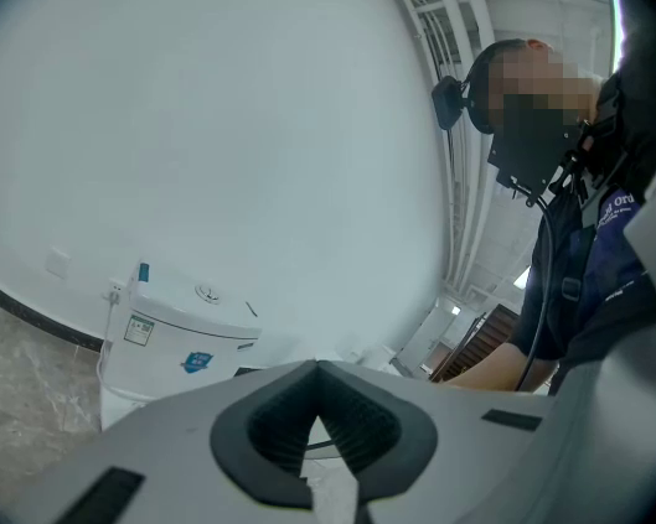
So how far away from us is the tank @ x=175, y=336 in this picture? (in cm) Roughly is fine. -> 41 cm
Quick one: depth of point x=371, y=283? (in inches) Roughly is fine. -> 82 in
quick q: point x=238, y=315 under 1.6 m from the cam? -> Yes
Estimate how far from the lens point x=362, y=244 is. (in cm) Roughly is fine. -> 164 cm
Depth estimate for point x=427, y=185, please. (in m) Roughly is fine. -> 2.05 m
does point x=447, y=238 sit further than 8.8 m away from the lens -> No
